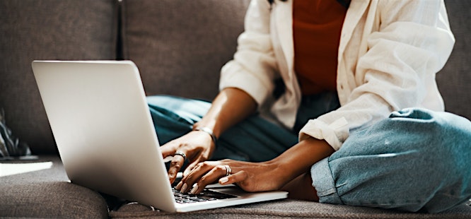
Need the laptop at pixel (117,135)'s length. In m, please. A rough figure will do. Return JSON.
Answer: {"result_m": 0.3}
